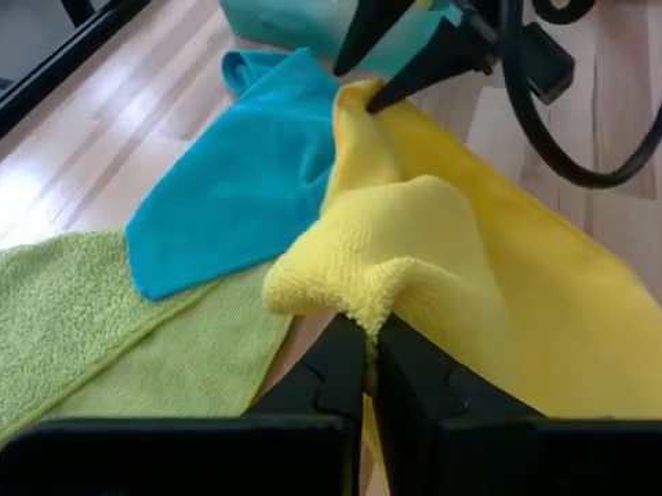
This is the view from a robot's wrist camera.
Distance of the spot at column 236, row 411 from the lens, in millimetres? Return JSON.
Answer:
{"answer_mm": 230}
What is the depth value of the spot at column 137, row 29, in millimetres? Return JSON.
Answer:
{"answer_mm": 496}
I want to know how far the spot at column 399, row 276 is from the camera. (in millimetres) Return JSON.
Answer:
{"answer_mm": 103}
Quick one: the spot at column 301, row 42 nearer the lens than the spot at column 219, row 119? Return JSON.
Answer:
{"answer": false}
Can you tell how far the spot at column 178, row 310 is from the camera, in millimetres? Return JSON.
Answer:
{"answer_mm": 274}
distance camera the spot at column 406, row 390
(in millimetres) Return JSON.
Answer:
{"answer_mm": 70}
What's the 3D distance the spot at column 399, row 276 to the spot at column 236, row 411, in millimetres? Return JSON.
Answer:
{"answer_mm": 162}
